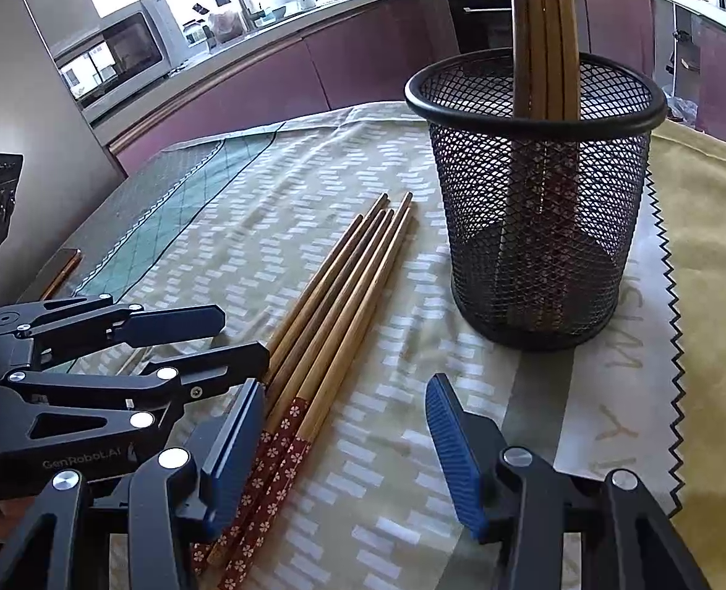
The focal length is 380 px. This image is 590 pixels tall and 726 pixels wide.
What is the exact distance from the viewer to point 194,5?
1.111 m

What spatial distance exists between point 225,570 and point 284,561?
2.5 cm

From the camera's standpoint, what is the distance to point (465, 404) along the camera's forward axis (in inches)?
5.38

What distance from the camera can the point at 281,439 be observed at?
0.141 m

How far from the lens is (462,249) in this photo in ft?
0.455

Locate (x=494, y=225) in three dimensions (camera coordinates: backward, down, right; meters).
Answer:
(-0.113, -0.022, 0.041)

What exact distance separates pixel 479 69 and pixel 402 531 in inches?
7.00

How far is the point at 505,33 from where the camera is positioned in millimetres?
1739

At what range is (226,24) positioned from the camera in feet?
3.930

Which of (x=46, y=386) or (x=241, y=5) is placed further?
(x=241, y=5)

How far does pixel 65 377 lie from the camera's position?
10.1 cm

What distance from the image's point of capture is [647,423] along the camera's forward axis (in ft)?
0.346

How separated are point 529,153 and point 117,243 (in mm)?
377

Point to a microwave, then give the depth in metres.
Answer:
[119,51], 0.670 metres

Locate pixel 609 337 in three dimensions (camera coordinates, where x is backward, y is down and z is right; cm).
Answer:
(-13.5, 1.8, 10.4)

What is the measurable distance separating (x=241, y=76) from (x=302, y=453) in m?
0.981

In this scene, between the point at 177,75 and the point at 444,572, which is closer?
the point at 444,572

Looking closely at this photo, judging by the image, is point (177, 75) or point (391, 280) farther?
point (177, 75)
